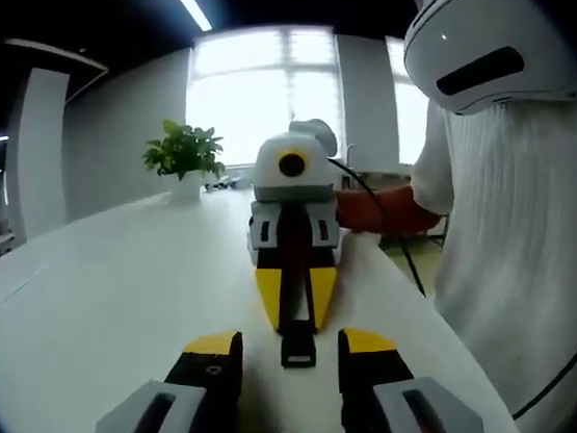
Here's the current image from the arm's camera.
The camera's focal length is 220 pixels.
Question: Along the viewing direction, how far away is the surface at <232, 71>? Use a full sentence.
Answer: From the lens, the surface at <232, 71> is about 2.130 m away.

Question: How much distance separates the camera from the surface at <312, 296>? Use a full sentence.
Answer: From the lens, the surface at <312, 296> is about 0.155 m away.

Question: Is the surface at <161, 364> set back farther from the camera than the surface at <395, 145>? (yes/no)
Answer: No.

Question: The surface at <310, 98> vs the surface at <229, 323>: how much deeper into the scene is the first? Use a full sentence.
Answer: Depth-wise, the surface at <310, 98> exceeds the surface at <229, 323> by 2.072 m.

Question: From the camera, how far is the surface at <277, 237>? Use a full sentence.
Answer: Relative to the camera, the surface at <277, 237> sits at a depth of 0.192 m.

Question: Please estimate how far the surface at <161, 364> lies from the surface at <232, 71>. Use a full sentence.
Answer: As the crow flies, the surface at <161, 364> to the surface at <232, 71> is 2.775 m.

